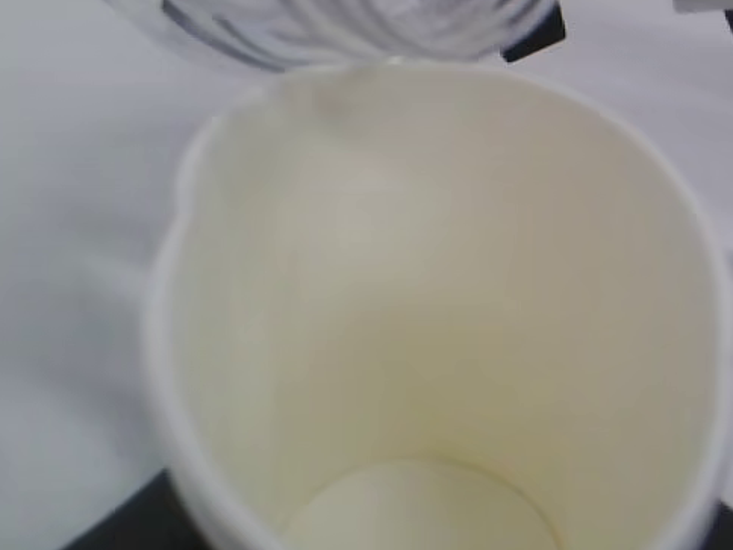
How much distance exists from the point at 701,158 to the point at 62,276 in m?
0.229

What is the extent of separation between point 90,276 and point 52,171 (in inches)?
2.12

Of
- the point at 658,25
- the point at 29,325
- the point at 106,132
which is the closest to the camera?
the point at 29,325

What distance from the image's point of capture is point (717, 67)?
0.334 meters

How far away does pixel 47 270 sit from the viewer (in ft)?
0.725

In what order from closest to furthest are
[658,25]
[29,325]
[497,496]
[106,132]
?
1. [497,496]
2. [29,325]
3. [106,132]
4. [658,25]

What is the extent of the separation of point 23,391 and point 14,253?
5.3 centimetres

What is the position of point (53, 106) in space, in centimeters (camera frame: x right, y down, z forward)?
(-11.4, -6.2, 28.1)

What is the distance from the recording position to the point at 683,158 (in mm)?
281

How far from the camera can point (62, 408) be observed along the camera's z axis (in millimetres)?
187

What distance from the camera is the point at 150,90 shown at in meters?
0.293

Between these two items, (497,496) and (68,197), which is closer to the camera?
(497,496)

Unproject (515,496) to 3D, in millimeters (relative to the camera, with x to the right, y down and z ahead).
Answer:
(32, 47, 157)

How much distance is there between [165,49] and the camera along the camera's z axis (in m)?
0.316

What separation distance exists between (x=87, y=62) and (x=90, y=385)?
6.49 inches

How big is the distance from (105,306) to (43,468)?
50mm

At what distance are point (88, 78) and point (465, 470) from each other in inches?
8.74

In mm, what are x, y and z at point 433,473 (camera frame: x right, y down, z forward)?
(15, 43, 163)

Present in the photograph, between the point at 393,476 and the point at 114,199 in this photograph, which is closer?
the point at 393,476

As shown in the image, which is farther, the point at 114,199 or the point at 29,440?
the point at 114,199

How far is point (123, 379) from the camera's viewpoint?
0.194 m

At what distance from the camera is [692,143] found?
11.37 inches

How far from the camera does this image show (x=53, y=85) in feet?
0.956
